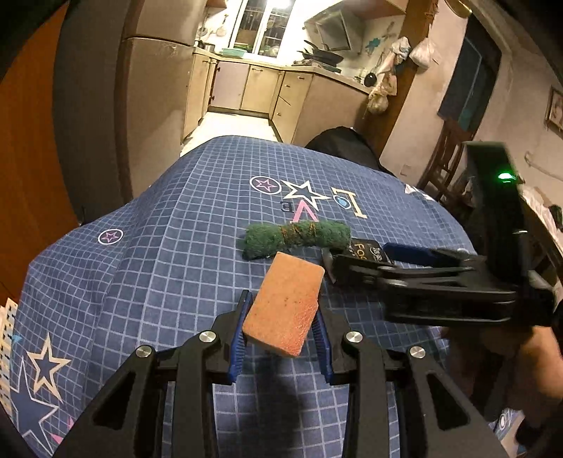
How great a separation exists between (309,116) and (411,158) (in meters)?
0.877

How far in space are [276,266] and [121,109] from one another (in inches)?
27.99

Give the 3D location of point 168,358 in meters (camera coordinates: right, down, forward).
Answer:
(-0.043, 0.045, 0.065)

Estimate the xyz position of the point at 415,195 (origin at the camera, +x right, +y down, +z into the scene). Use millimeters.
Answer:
(309, -104, 422)

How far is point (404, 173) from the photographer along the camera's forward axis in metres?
1.513

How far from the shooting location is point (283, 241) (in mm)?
188

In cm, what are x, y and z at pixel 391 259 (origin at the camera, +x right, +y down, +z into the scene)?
(11.5, 2.0, 20.4)

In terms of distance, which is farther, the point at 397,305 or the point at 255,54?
the point at 255,54

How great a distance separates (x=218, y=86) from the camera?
226.8 cm

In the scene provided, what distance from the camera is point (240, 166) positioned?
0.312 metres

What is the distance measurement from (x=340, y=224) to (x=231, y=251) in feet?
0.329

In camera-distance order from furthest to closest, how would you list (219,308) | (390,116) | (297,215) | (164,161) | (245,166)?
1. (390,116)
2. (164,161)
3. (245,166)
4. (297,215)
5. (219,308)

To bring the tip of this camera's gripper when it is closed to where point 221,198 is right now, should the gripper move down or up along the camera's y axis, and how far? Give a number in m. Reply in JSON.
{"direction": "up", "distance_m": 0.084}

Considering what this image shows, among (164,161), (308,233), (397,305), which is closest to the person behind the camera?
(397,305)

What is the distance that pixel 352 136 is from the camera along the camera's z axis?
1340 millimetres

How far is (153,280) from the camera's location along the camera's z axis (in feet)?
0.483

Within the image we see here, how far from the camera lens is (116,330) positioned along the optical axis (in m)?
0.110

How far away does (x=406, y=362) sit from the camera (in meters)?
0.061

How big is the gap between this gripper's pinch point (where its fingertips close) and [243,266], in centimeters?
6.1

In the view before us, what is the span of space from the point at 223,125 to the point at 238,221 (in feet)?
7.680

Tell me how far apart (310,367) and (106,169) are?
0.831m

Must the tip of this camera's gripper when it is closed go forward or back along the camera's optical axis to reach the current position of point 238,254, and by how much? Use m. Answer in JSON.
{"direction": "forward", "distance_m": 0.058}

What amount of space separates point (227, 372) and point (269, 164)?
1.055 feet

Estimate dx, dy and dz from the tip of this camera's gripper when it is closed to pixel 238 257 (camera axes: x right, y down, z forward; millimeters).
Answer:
(-37, -20, 56)

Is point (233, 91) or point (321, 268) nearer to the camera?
point (321, 268)

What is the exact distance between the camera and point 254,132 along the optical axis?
213.7 centimetres
